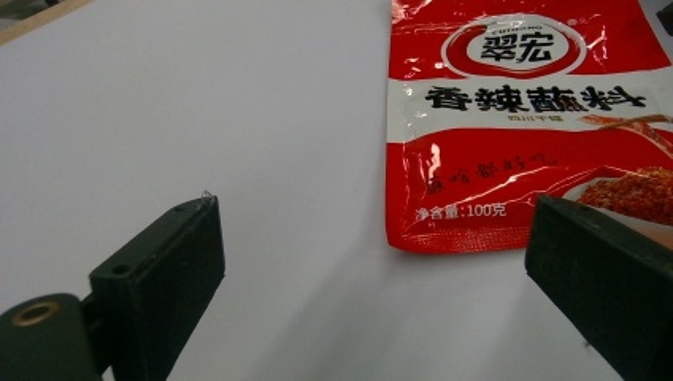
Q1. More than 60 cm between the camera and the point at (161,64)?
A1. No.

Q2. More than 54 cm between the camera and the point at (135,21)?
A2. No.

Q3. More than 7.2 cm between the camera and the point at (81,281)?
A3. Yes.

Q4. More than 30 cm between the camera and the point at (138,189)?
A4. No.

Q5. More than 8 cm between the camera and the point at (419,175)?
A5. Yes.

Q6. More than 20 cm between the camera and the point at (565,216)?
A6. No.

